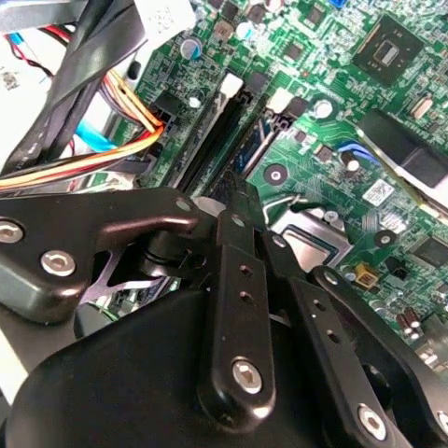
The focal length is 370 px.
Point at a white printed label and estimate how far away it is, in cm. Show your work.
Position in the image: (381, 190)
Endpoints: (369, 202), (387, 184)
Size in the image = √((387 - 369)² + (202 - 184)²) = 25 px
Physical size ≈ 1.2 cm
Distance = focal length · physical size / size in the image = 370 · 1.2 / 25 = 17.8 cm
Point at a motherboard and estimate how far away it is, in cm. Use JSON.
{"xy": [244, 100], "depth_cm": 15.7}
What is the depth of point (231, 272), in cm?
9.4
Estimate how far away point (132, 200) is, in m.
0.111
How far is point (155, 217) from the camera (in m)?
0.110
